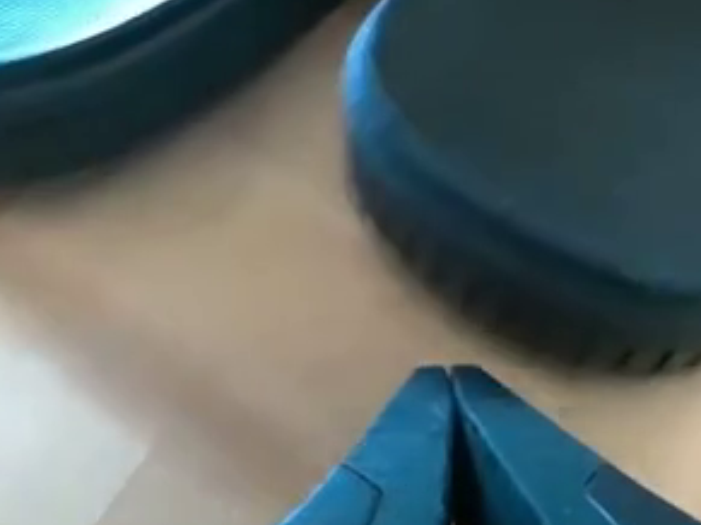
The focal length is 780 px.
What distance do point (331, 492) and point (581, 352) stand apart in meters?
0.06

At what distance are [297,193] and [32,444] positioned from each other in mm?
58

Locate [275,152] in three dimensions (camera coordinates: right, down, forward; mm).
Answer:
(-13, -20, 142)

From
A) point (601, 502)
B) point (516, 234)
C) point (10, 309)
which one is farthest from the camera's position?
point (10, 309)

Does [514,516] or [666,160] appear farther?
[666,160]

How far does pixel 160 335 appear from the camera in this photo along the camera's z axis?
0.410 ft

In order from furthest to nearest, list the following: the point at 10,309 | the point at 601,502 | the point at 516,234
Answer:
1. the point at 10,309
2. the point at 516,234
3. the point at 601,502

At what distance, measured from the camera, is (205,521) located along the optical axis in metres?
0.11

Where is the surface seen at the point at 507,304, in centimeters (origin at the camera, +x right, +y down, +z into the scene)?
(2.3, 0.6, 11.5)

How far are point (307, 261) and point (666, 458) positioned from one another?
6.4cm

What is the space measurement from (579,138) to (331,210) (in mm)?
44

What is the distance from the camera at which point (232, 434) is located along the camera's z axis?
0.12 metres

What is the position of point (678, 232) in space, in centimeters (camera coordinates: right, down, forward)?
(4.5, -0.4, 10.4)

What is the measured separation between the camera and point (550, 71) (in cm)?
12.1

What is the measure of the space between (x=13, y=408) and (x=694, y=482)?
0.10 m

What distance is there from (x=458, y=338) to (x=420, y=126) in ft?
0.11

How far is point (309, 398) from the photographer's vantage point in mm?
119

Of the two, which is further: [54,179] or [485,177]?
[54,179]

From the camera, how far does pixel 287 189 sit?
138mm

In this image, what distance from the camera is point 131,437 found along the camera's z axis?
117 mm

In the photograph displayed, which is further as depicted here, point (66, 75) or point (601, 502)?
point (66, 75)

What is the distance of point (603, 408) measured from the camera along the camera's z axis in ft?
0.38

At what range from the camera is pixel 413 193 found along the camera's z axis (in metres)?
0.11
